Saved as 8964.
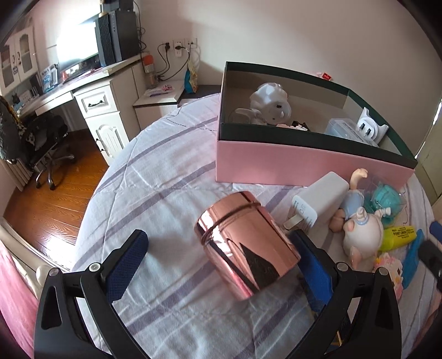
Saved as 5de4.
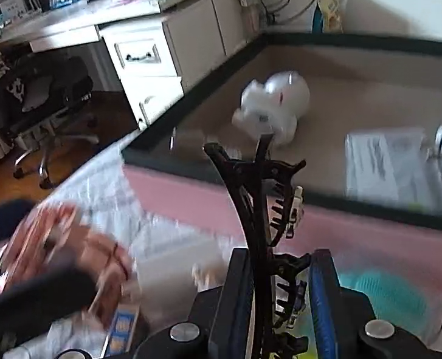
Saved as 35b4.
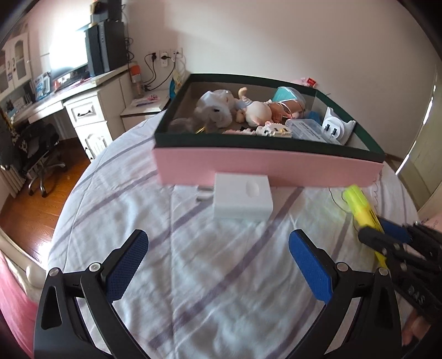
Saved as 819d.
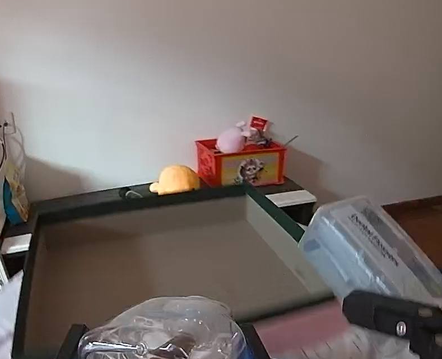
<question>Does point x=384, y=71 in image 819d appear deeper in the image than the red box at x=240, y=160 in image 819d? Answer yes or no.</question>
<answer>yes</answer>
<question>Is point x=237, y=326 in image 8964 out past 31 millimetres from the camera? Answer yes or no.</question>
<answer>yes</answer>
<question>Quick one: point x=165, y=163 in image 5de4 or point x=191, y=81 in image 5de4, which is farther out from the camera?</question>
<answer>point x=191, y=81 in image 5de4</answer>
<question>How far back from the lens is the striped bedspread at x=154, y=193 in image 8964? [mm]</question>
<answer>139 millimetres</answer>
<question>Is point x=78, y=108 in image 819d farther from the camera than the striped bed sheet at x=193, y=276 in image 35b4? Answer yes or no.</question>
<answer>yes</answer>
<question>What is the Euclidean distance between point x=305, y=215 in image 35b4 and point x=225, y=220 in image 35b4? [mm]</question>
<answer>78 millimetres</answer>
